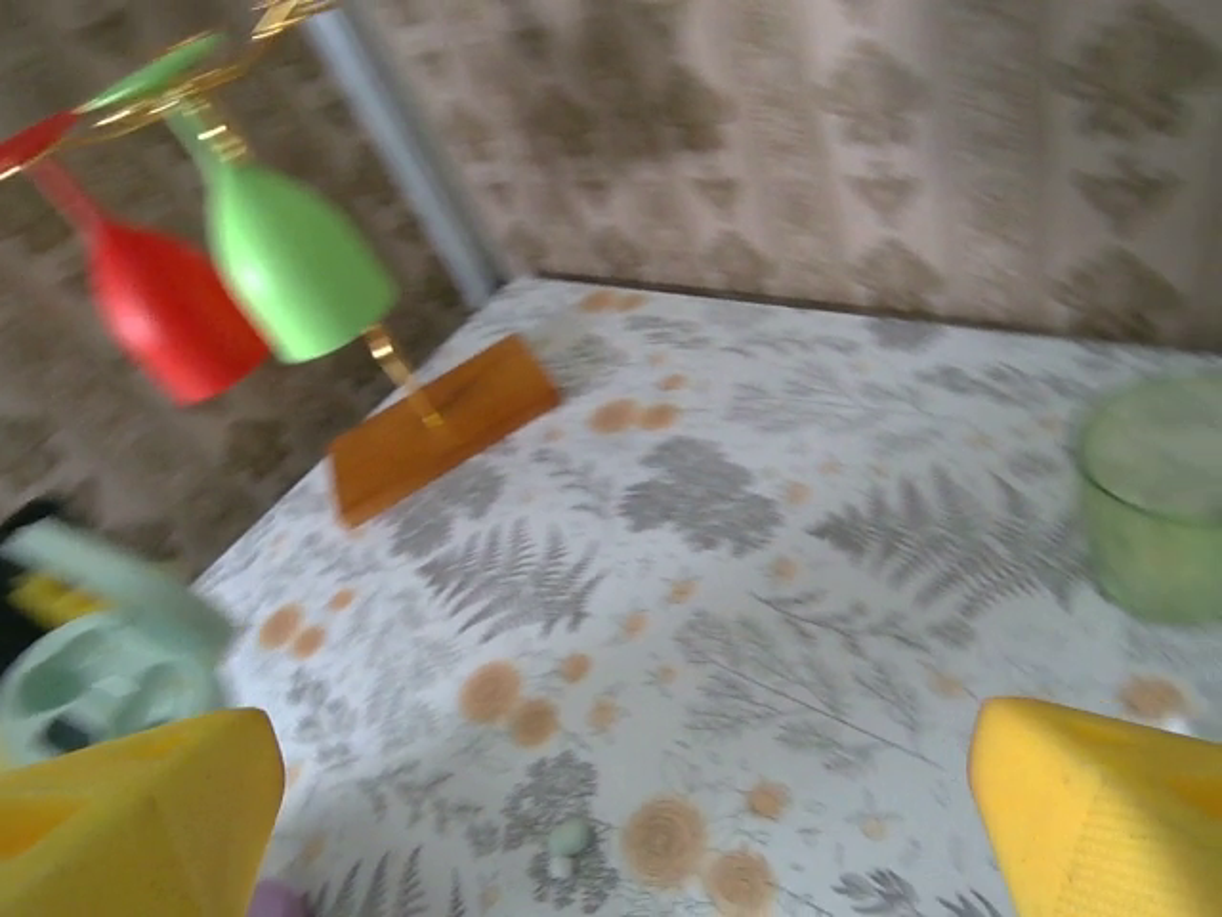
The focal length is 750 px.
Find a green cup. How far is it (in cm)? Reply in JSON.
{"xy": [1152, 440], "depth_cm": 33.9}
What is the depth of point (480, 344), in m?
0.77
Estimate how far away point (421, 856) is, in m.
0.40
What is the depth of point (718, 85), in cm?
53.0
